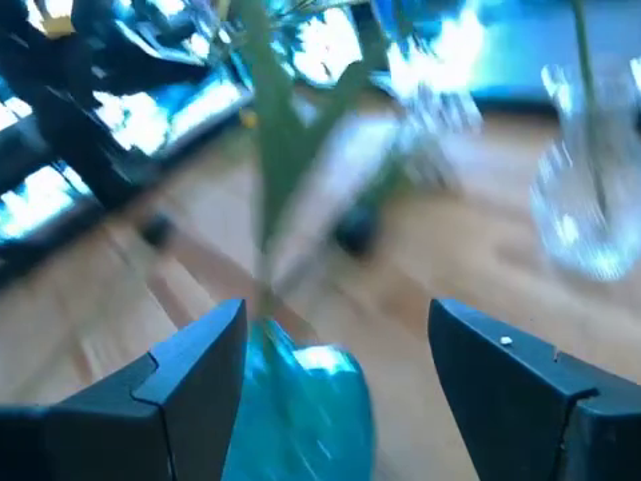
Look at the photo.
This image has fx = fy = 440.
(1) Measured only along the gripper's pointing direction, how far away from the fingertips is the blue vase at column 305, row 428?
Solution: approx. 70 mm
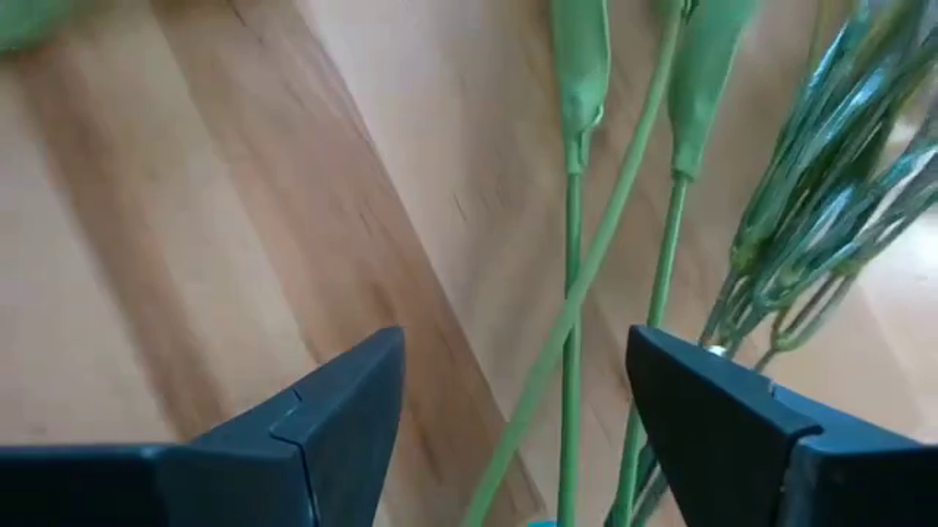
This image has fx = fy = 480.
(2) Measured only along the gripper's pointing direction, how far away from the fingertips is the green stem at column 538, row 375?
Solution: approx. 36 mm
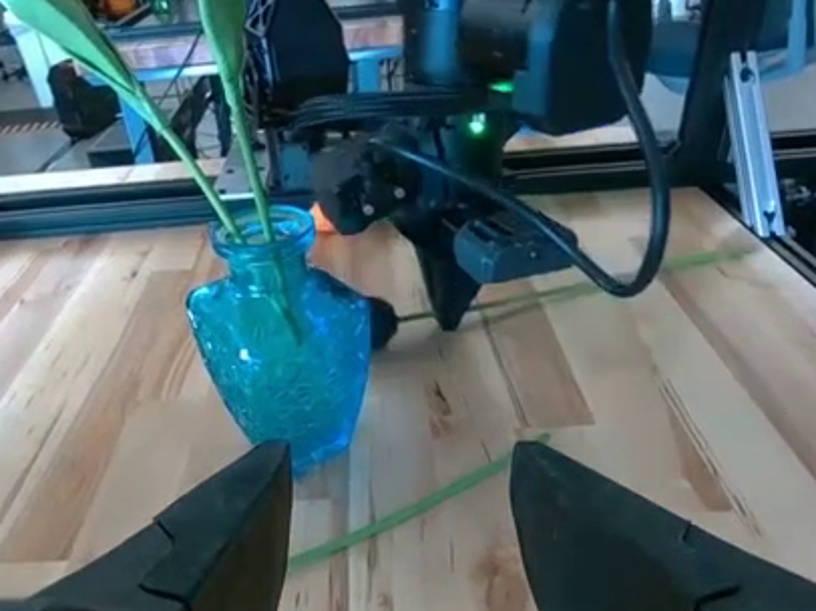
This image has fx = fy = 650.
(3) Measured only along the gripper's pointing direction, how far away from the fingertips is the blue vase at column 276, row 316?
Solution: approx. 180 mm
